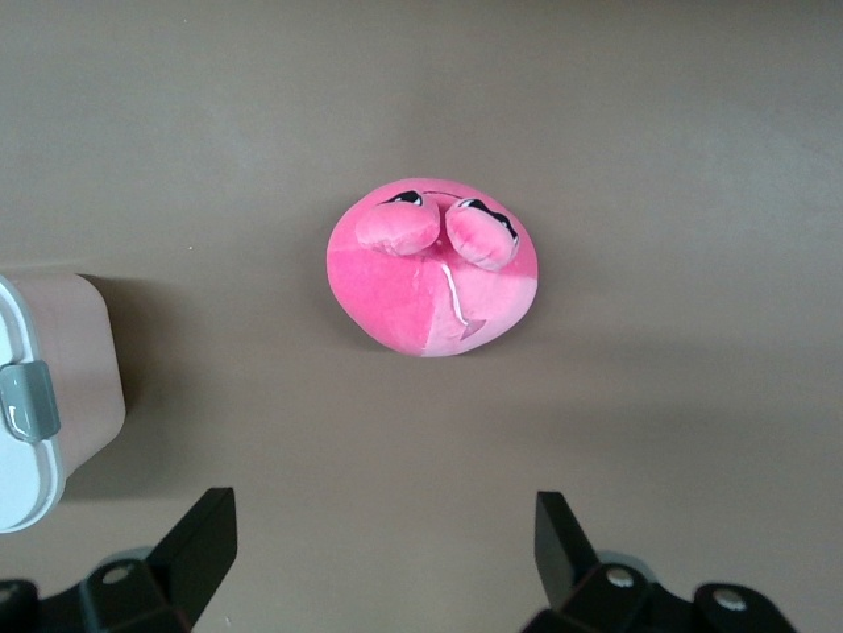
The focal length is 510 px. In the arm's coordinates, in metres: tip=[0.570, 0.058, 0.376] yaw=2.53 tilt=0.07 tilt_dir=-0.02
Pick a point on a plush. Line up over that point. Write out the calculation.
Plush: at (435, 267)
Where the gripper would land: (426, 343)
Error right in the image ≈ 0.010 m
Error up in the image ≈ 0.063 m
Image right, in the arm's axes = (cos(yaw), sin(yaw)) = (cos(2.53), sin(2.53)) = (-0.819, 0.574)
Image up, in the arm's axes = (-sin(yaw), cos(yaw)) = (-0.574, -0.819)
Move = error right · image right + error up · image up = 0.010 · (-0.819, 0.574) + 0.063 · (-0.574, -0.819) = (-0.044, -0.046) m
Goal = tip + move = (0.570, 0.058) + (-0.044, -0.046) = (0.526, 0.012) m
Length of the move = √((-0.044)² + (-0.046)²) = 0.064 m
Lined up already (within 0.02 m)? 0.064 ≥ 0.02, so no
